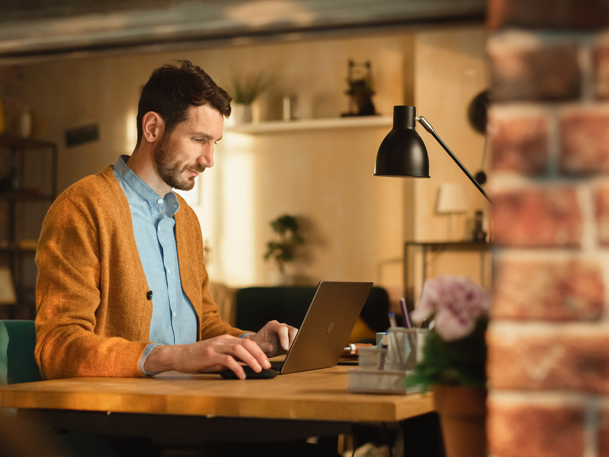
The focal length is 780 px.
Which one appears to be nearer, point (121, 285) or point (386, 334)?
point (386, 334)

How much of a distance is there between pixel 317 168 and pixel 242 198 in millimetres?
753

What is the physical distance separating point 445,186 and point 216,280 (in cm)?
226

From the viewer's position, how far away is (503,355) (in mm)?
634

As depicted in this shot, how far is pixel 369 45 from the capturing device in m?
6.53

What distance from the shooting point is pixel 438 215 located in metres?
6.22

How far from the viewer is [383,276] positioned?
6486 millimetres

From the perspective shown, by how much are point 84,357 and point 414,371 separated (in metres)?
0.84

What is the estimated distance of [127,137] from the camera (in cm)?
729

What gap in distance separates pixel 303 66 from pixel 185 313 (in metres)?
4.76

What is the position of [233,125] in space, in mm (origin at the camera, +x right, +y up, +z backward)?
(-621, 899, -6735)

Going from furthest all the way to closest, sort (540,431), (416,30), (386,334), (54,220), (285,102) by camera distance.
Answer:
1. (285,102)
2. (54,220)
3. (386,334)
4. (416,30)
5. (540,431)

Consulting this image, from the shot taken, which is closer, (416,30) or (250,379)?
(416,30)

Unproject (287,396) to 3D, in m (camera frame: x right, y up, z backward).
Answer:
(-0.03, -0.28, -1.31)

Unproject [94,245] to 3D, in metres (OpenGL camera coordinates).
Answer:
(-0.53, -0.04, -1.96)

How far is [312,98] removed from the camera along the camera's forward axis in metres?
6.73

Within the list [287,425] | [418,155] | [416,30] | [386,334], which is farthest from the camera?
[418,155]

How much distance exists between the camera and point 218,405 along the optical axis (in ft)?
4.32

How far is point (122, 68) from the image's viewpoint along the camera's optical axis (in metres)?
7.31

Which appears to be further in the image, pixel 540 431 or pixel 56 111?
pixel 56 111

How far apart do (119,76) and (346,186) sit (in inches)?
98.3

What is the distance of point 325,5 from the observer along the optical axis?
3.24 feet

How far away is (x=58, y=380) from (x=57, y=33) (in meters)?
0.82
